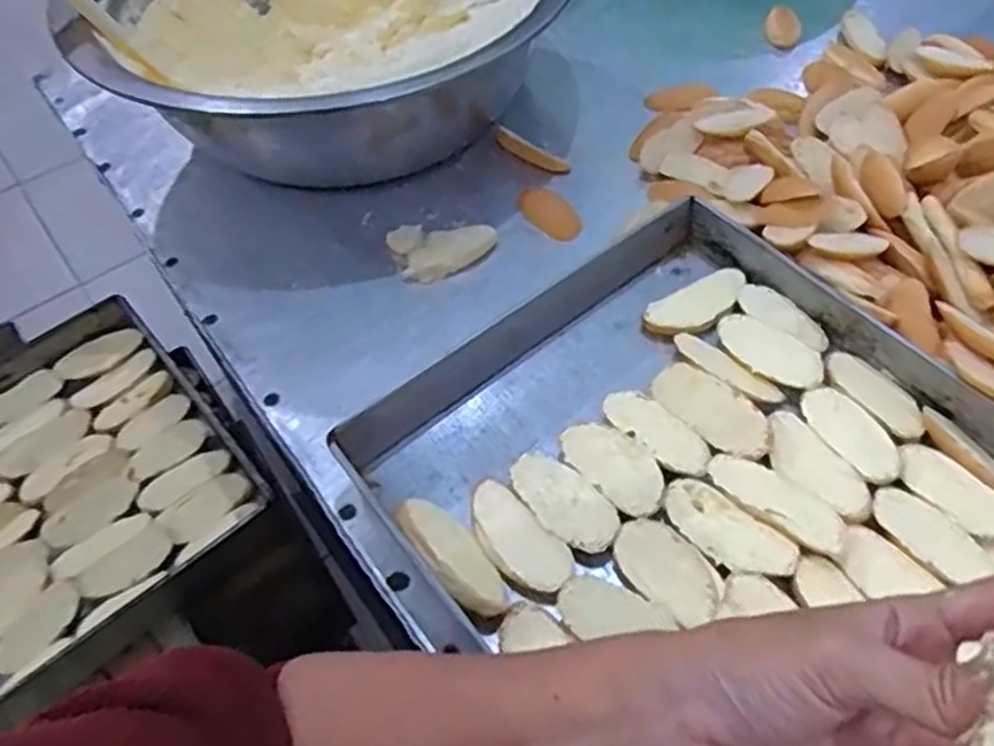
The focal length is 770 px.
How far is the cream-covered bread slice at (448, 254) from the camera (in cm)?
71.0
